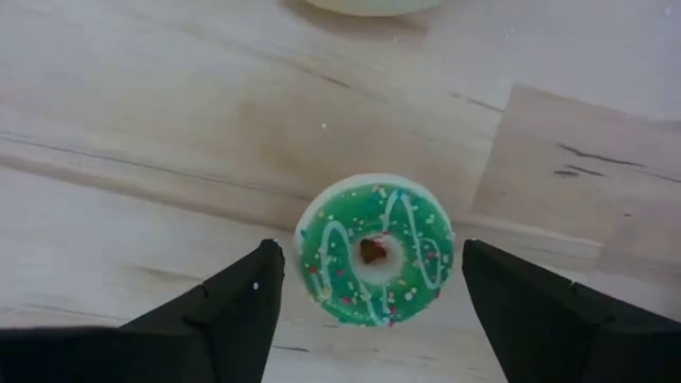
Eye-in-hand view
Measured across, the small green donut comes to 5 centimeters.
